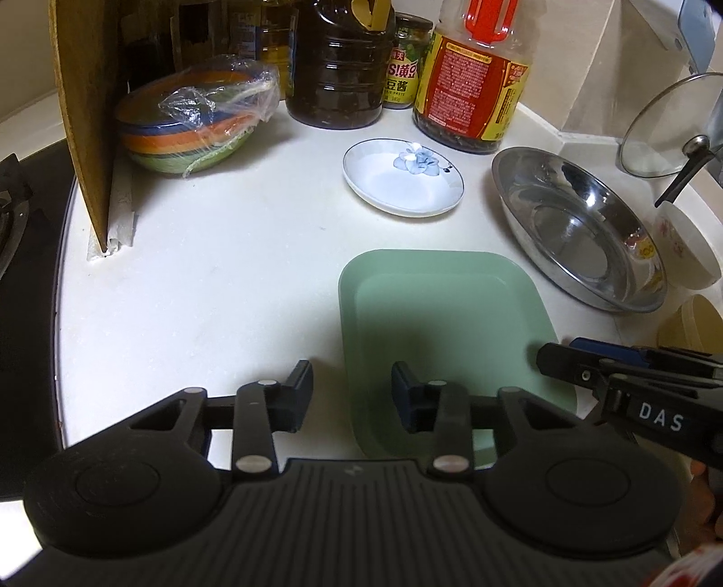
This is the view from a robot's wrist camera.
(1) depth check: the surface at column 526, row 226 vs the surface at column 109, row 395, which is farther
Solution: surface at column 526, row 226
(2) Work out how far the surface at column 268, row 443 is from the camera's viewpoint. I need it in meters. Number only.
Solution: 0.068
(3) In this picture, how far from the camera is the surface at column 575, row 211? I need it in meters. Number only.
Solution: 0.300
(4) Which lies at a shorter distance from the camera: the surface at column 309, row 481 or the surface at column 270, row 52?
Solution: surface at column 309, row 481
